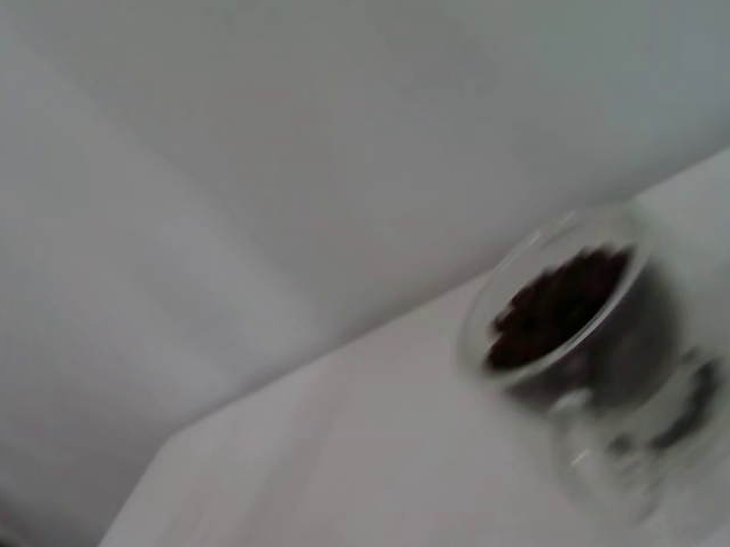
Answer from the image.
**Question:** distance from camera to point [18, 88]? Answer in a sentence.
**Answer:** The estimated depth of point [18, 88] from the camera is 0.485 meters.

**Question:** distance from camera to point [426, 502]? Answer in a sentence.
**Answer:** The estimated depth of point [426, 502] from the camera is 0.371 meters.

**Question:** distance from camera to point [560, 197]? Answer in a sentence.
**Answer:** The estimated depth of point [560, 197] from the camera is 0.438 meters.

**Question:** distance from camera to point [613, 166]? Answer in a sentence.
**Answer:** The estimated depth of point [613, 166] from the camera is 0.414 meters.

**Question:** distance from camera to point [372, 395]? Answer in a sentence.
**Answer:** The estimated depth of point [372, 395] from the camera is 0.496 meters.

